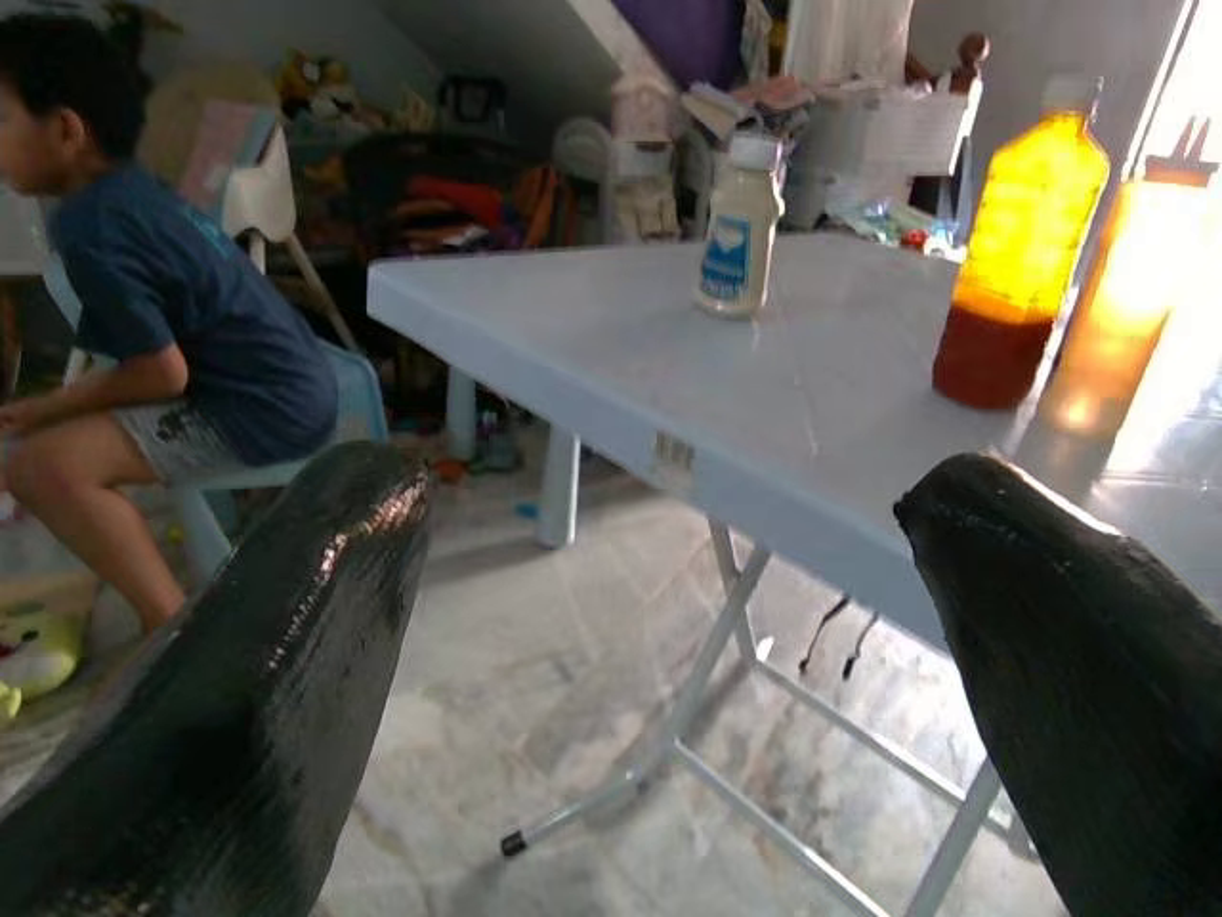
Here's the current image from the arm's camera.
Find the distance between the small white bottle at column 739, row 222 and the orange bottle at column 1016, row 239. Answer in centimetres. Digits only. 20.9
